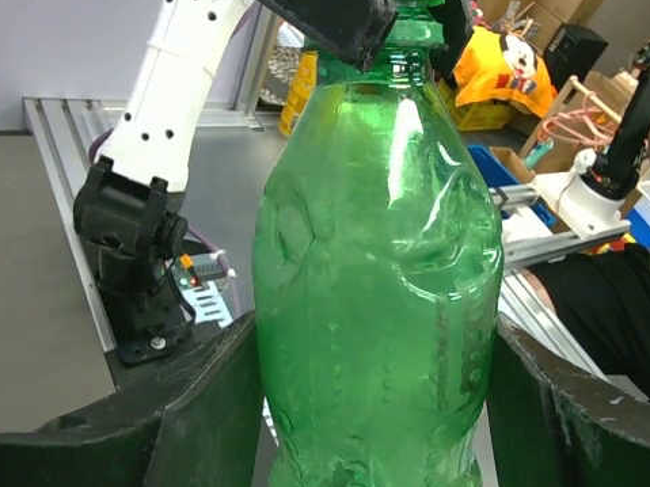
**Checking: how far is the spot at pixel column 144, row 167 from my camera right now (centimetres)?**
About 44.8 cm

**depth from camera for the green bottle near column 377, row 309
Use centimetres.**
About 10.6 cm

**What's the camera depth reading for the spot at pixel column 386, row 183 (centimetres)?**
About 10.5 cm

